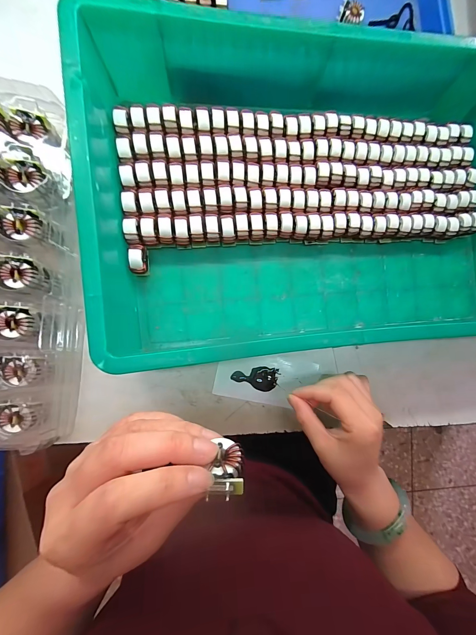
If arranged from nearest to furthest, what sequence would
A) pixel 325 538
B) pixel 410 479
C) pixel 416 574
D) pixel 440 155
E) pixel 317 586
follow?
pixel 317 586
pixel 325 538
pixel 416 574
pixel 440 155
pixel 410 479

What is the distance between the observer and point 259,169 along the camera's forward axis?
0.301 meters

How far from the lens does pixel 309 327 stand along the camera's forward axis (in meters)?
0.310

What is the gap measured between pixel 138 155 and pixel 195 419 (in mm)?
266

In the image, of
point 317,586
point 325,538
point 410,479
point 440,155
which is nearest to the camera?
point 317,586

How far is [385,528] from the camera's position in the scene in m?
0.234

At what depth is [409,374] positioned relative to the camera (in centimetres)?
31.3

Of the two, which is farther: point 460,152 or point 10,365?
point 460,152

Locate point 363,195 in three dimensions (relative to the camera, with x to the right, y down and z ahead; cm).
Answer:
(13.9, -12.9, 30.5)

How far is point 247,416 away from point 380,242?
0.829 ft

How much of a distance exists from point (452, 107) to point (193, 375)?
17.23 inches

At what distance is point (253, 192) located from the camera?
0.297 m

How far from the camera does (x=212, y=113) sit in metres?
0.305

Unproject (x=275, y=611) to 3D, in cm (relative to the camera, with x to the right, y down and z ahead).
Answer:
(2.4, 19.1, 15.8)

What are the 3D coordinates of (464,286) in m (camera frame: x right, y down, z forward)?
(0.288, -0.037, 0.328)

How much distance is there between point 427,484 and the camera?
3.298 feet

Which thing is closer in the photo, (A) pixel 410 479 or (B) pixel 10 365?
(B) pixel 10 365

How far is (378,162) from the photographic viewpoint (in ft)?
1.035

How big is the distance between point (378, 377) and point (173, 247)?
27.6 centimetres

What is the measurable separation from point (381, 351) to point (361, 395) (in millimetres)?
107

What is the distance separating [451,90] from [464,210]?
12.9 centimetres

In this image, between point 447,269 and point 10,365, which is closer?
point 10,365

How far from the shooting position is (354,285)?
31.9cm
